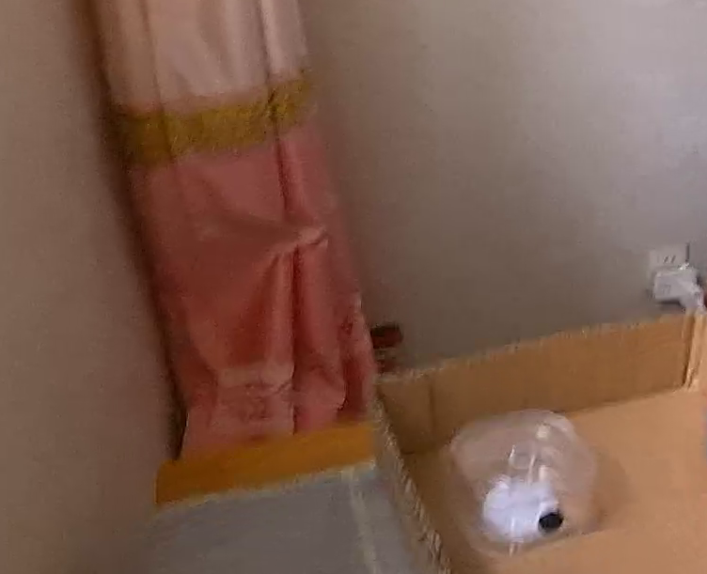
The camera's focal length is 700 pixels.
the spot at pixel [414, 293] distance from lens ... 46.7 in
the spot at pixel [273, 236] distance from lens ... 30.6 in
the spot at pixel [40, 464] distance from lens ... 15.5 in
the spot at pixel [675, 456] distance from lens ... 16.0 in
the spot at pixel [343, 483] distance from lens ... 17.2 in
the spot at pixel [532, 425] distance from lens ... 15.3 in
